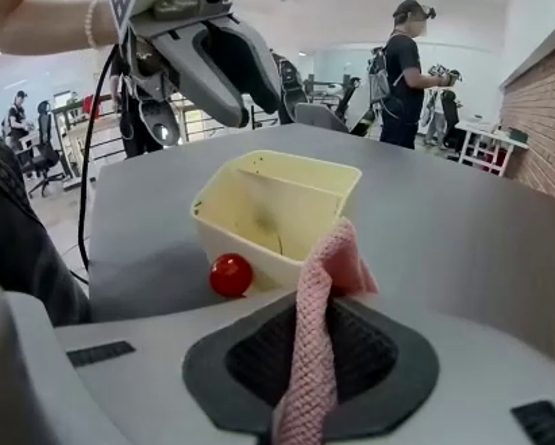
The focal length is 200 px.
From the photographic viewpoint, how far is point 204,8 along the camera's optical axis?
4.54 inches

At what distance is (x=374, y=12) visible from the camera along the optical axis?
112.93 inches

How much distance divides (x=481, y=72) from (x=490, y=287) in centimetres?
531.8

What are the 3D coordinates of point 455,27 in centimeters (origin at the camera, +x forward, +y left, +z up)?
(195.5, -366.0, 404.2)

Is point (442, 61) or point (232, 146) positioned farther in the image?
point (442, 61)

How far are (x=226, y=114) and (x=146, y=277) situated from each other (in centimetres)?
19.6

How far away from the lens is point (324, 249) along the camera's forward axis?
9.8 centimetres

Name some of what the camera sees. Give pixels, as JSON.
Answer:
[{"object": "cloth", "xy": [312, 383]}]

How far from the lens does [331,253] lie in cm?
9.8

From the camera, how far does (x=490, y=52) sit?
5.589 feet

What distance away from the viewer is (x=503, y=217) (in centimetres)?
23.3

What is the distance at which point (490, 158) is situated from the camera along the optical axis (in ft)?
3.704

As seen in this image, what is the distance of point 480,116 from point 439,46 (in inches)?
74.47

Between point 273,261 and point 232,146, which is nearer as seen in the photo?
point 273,261

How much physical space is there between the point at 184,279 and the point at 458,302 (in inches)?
11.17

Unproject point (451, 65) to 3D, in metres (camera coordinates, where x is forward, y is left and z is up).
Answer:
(2.500, -3.700, 3.307)

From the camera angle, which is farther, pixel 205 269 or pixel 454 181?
pixel 454 181

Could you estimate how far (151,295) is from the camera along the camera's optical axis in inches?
7.93
